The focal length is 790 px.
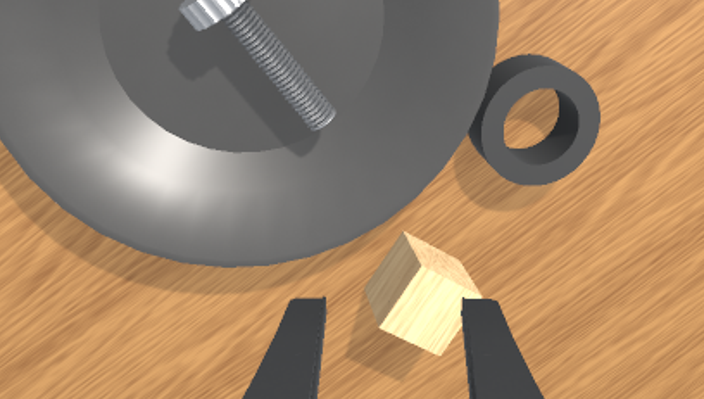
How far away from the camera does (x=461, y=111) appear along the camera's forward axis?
0.297 metres

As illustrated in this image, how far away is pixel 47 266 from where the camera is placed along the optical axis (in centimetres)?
31.6

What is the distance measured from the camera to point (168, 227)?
29.8cm

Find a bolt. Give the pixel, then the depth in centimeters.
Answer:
(254, 33), 26.8 centimeters

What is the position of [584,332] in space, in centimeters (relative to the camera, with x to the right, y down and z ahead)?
(11.0, 6.2, 37.8)

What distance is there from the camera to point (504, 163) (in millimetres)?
312

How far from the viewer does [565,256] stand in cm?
35.8

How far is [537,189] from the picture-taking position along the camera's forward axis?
0.341 meters

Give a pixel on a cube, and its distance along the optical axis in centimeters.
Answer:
[420,294], 31.5 centimeters

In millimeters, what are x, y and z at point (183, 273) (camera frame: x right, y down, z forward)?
(-68, 29, 327)

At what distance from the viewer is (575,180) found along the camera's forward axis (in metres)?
0.343

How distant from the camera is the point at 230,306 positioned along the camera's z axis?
1.107ft
